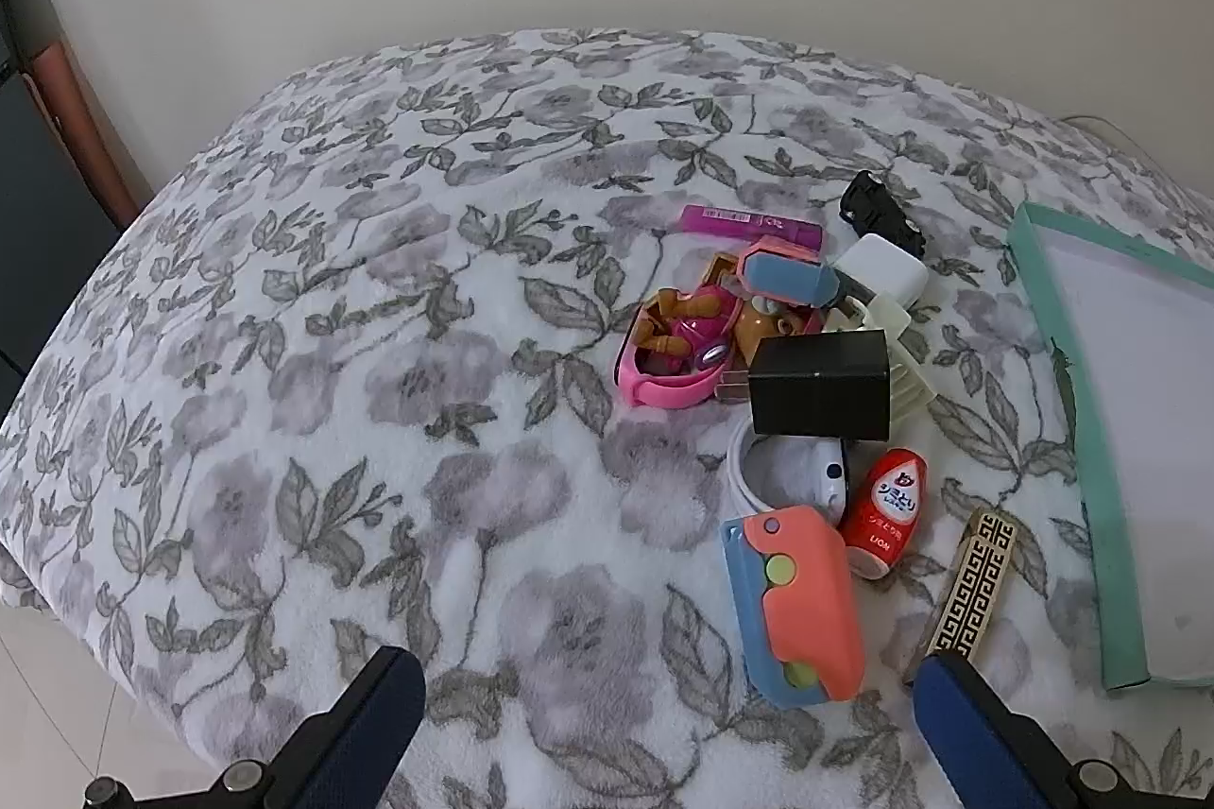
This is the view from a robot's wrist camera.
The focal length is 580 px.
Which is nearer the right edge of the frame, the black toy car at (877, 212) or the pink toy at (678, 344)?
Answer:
The black toy car
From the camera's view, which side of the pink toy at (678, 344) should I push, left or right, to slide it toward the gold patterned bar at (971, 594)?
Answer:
Left
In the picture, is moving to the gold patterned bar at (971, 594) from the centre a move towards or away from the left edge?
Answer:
Away from
